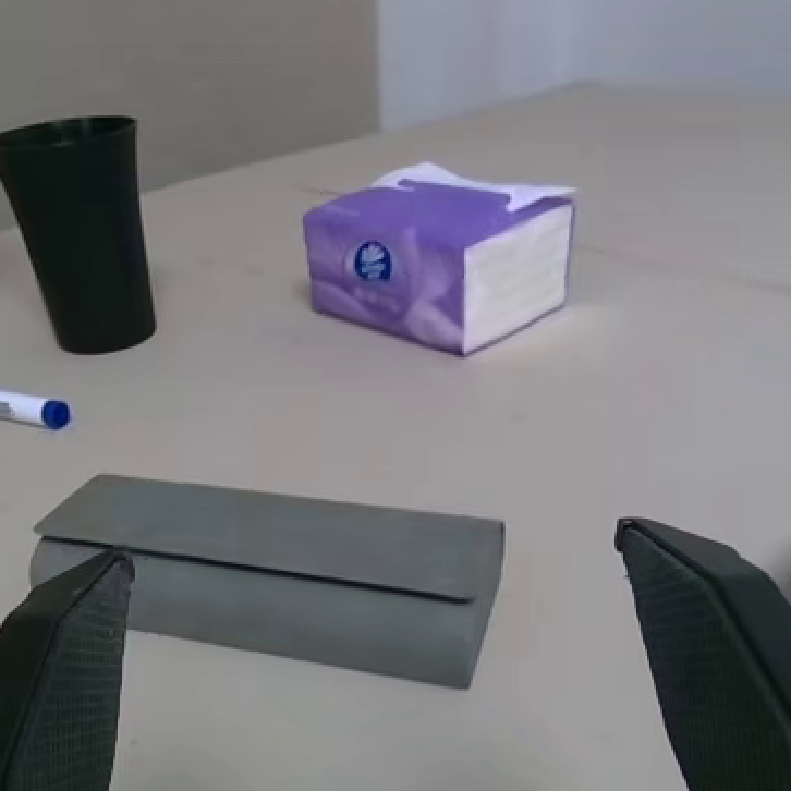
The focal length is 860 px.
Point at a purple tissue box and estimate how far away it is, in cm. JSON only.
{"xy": [445, 266], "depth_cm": 43.5}
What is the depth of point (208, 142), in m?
1.295
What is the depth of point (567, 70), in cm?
125.2
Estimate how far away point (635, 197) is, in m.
0.667
